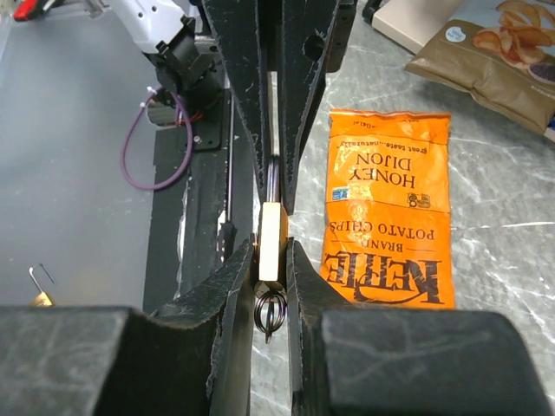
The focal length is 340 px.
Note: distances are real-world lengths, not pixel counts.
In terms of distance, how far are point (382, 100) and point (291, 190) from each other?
422 mm

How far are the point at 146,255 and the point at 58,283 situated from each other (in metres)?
0.145

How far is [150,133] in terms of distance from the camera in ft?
1.875

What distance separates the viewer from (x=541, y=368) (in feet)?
1.240

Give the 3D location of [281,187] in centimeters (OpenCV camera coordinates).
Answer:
(-0.1, -0.9, 15.8)

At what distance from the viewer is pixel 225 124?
552 mm

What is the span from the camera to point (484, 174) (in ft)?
1.508

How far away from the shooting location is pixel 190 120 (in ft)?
1.799

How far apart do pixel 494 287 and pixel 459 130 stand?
8.69 inches

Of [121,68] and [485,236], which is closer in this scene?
[485,236]

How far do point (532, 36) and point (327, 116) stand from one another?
0.287 meters

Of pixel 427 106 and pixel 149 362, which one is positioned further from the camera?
pixel 427 106

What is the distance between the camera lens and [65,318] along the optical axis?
0.033 metres

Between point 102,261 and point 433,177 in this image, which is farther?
point 102,261

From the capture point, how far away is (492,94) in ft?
1.428

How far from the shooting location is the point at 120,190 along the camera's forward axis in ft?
1.787

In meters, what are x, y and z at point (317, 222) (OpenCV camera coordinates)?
(0.047, 0.022, 0.477)
